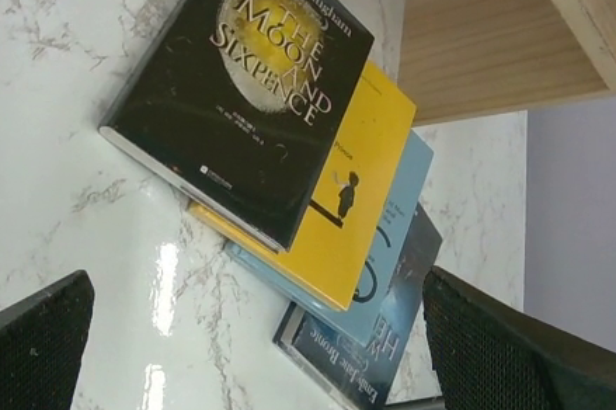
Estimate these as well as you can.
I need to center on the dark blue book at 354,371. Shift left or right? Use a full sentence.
The dark blue book at 354,371 lies to the gripper's right.

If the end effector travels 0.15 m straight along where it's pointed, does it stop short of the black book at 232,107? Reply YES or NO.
YES.

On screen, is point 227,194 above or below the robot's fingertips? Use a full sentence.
In the photo, point 227,194 is above the robot's fingertips.

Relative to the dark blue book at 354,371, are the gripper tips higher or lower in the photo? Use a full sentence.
The gripper tips are higher in the photo.

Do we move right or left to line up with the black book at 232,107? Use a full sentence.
In this image, the black book at 232,107 sits on the gripper's left.

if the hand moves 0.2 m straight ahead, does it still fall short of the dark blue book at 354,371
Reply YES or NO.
NO.

